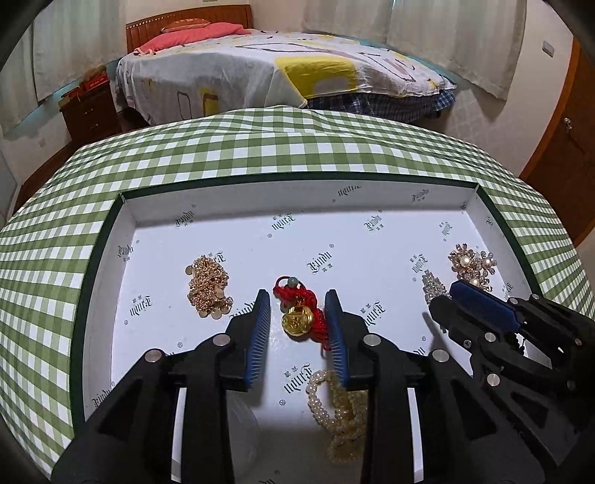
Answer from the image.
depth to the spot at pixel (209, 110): 18.8 inches.
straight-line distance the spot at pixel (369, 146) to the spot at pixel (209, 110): 17.7 inches.
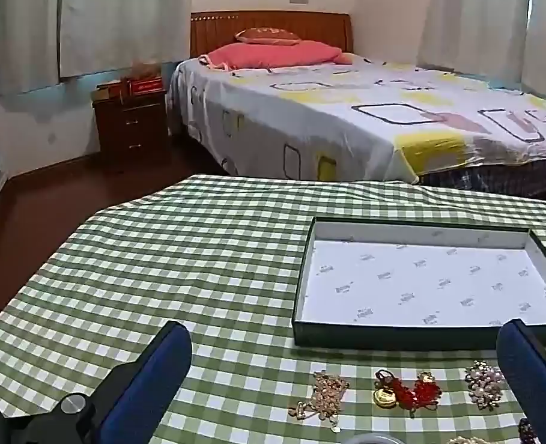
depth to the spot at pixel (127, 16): 79.0 inches.
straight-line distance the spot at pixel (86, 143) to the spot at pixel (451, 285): 99.1 inches.
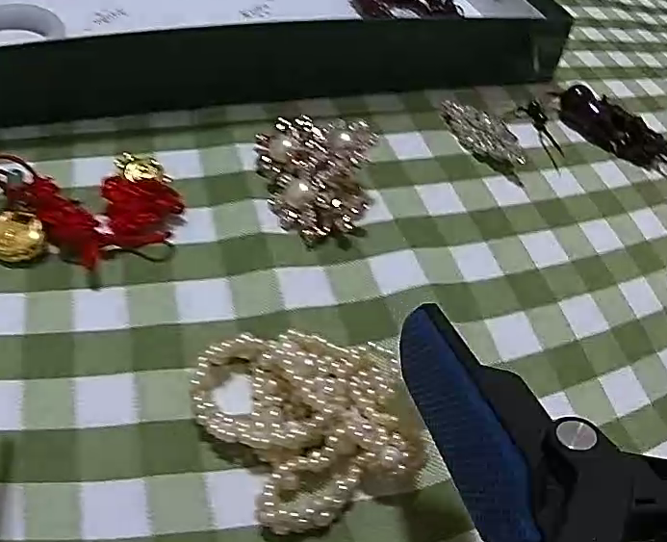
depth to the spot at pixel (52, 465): 4.8 inches.
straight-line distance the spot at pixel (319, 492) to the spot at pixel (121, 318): 2.8 inches.
